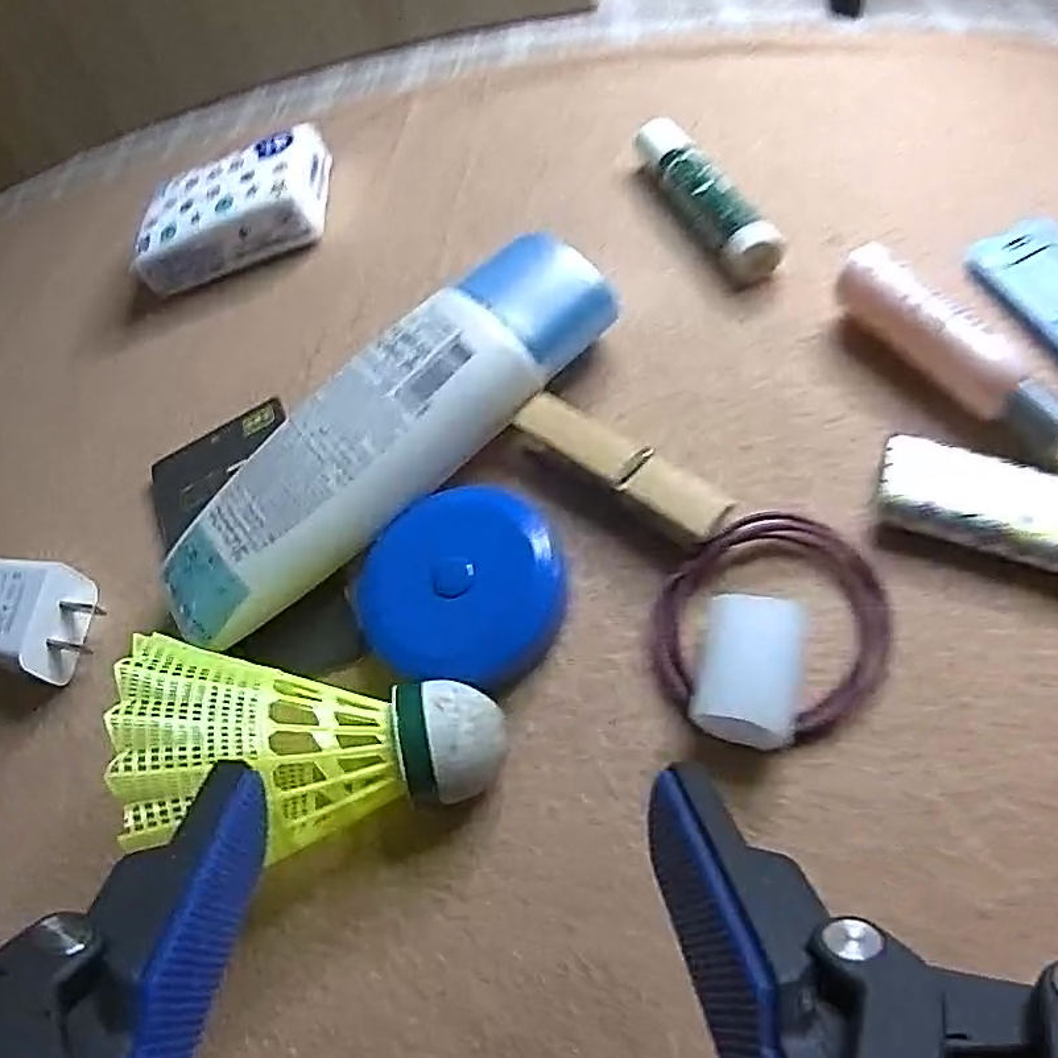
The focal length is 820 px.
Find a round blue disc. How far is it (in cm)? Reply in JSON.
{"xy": [461, 595], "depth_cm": 18.3}
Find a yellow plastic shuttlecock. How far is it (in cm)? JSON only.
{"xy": [335, 756], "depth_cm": 15.9}
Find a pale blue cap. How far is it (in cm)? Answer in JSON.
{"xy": [533, 285], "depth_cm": 19.8}
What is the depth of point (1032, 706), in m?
0.139
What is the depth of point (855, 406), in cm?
18.2
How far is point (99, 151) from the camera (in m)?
0.412
